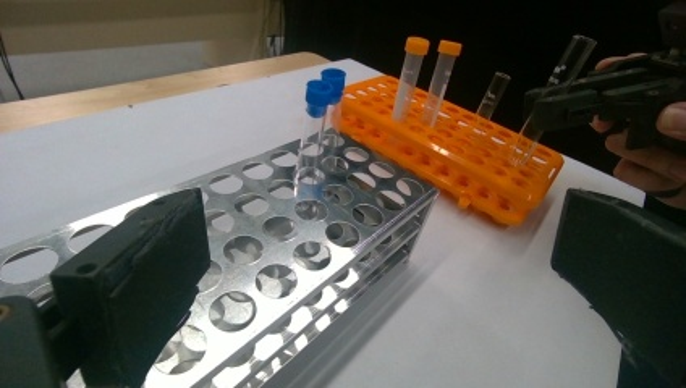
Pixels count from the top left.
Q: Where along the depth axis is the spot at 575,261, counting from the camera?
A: I'd estimate 8.4 centimetres.
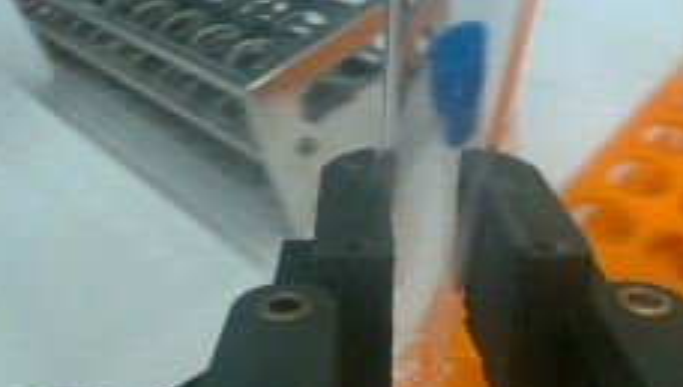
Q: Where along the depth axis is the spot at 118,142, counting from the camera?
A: I'd estimate 34.8 centimetres.
